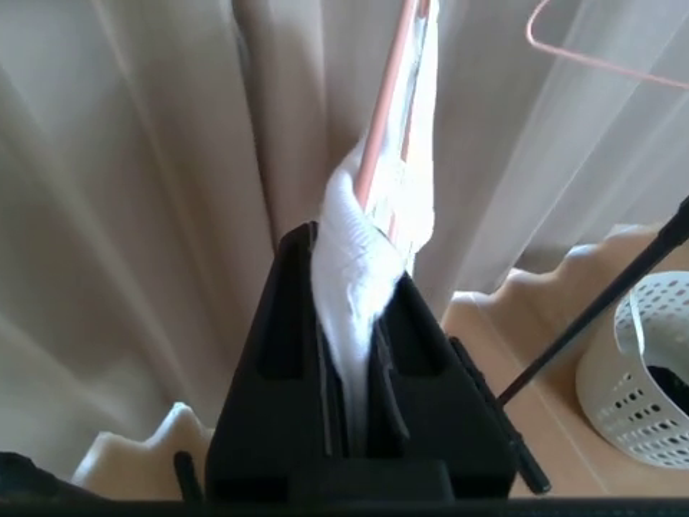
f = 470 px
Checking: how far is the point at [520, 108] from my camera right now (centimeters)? 65.0 centimetres.
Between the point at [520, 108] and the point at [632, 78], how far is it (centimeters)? 17.4 centimetres.
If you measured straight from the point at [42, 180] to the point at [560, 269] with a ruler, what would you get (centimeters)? 129.4 centimetres.
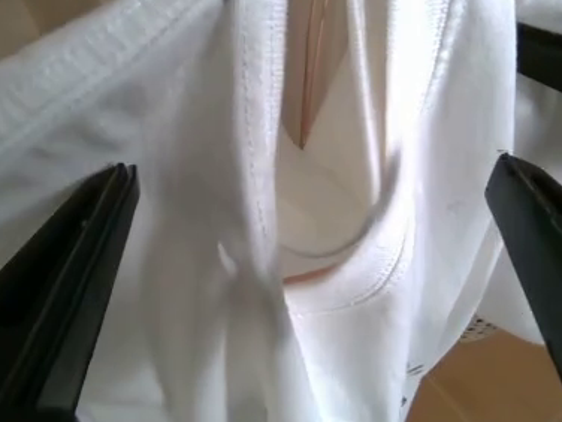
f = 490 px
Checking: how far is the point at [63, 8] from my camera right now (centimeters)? 60.0 centimetres.
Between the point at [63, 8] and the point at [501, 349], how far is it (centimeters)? 124.9 centimetres.
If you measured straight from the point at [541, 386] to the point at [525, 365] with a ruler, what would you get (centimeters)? 5.8 centimetres.
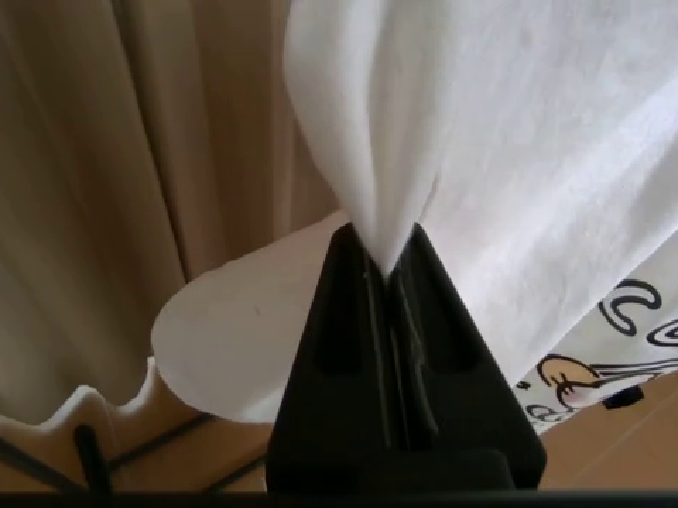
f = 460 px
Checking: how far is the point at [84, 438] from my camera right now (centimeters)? 105.8 centimetres.
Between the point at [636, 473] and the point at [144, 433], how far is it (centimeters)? 124.0 centimetres.
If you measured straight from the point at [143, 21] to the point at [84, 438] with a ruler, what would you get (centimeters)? 95.2 centimetres.
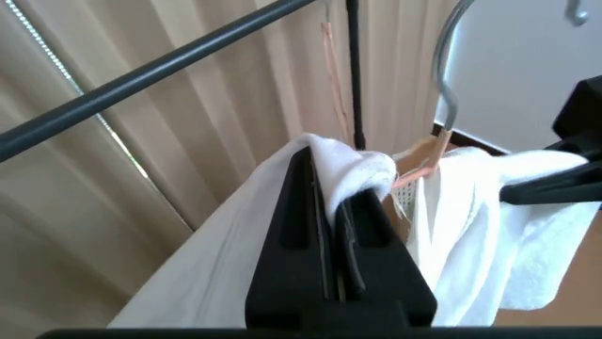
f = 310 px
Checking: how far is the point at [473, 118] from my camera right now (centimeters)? 127.9 centimetres.
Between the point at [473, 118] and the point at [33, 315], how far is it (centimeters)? 154.6 centimetres.
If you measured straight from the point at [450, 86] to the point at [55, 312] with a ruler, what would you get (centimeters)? 148.6 centimetres.
